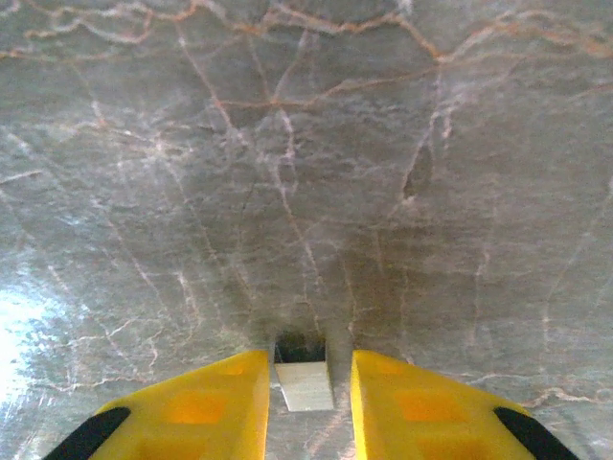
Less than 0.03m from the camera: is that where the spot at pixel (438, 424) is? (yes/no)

No

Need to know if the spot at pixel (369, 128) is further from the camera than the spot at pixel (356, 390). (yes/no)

No

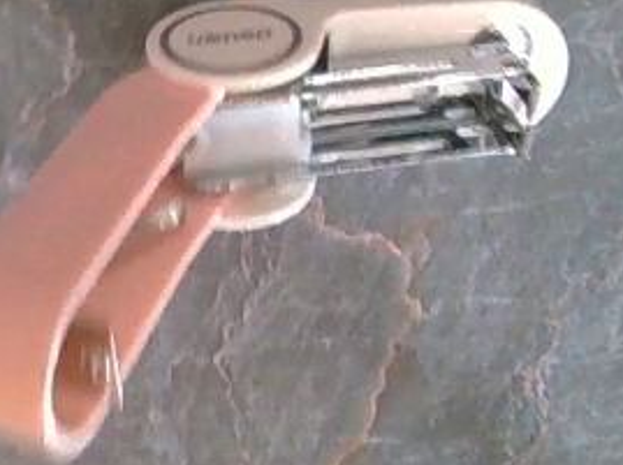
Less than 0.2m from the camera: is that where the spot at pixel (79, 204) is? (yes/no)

Yes

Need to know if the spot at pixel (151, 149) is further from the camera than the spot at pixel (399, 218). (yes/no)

No

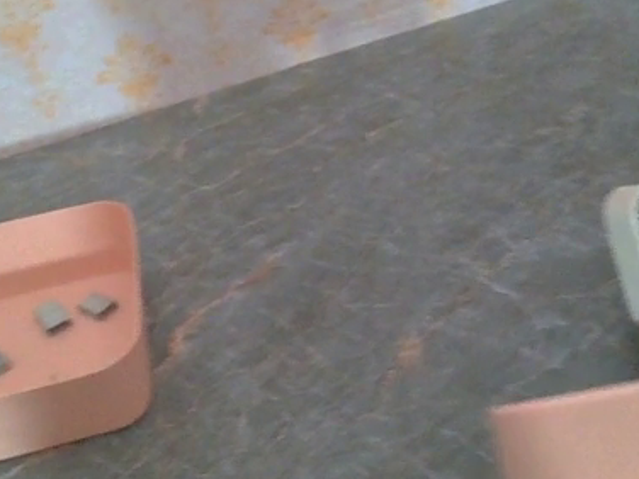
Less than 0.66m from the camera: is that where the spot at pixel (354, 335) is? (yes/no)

Yes

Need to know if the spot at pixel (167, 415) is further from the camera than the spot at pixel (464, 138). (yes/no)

No

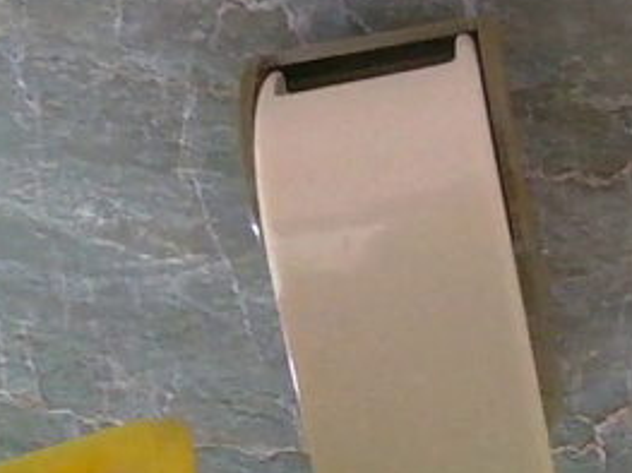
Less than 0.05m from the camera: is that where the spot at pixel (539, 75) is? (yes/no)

No

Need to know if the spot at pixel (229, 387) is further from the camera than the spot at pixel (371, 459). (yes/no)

Yes

